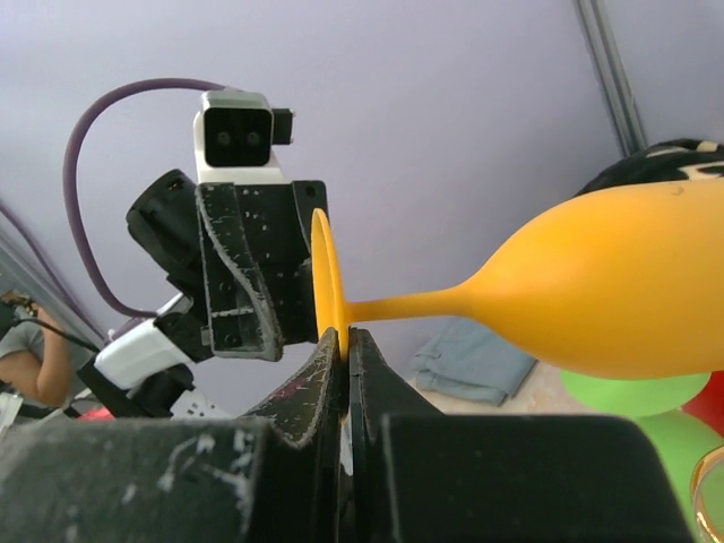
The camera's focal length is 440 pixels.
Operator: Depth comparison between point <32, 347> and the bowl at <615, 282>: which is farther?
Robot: Point <32, 347>.
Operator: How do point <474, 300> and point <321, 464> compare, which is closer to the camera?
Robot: Point <321, 464>.
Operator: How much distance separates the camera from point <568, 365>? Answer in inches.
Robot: 6 inches.
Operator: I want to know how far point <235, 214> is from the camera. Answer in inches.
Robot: 10 inches.
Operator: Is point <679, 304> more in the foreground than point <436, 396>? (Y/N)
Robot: Y.
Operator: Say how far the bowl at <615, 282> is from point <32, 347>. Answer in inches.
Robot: 60 inches.
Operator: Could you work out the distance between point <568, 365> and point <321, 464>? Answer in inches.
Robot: 5 inches.
